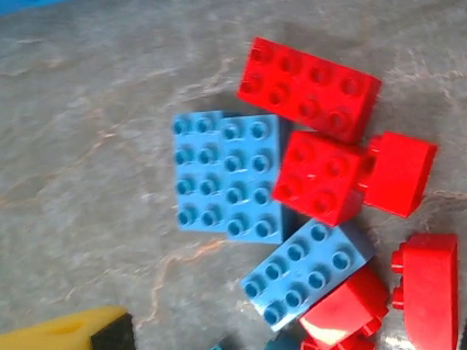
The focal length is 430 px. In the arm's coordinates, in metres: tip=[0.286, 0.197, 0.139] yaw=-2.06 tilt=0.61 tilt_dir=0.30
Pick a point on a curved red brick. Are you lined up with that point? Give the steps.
Curved red brick: at (431, 293)
Where the gripper would land if it went straight down: (408, 232)
Gap right in the image ~ 0.014 m
Gap up in the image ~ -0.020 m
Image right, in the arm's axes = (cos(yaw), sin(yaw)) = (cos(-2.06), sin(-2.06)) = (-0.470, -0.883)
Image up, in the arm's axes = (-sin(yaw), cos(yaw)) = (0.883, -0.470)
Move = gap right * image right + gap up * image up = 0.014 * (-0.470, -0.883) + (-0.020) * (0.883, -0.470) = (-0.024, -0.003) m
Target = tip + move = (0.286, 0.197) + (-0.024, -0.003) = (0.262, 0.194) m
Distance to move = sqrt((-0.024)**2 + (-0.003)**2) = 0.024 m
Lined up (within 0.02 m)? 0.024 >= 0.02, so no
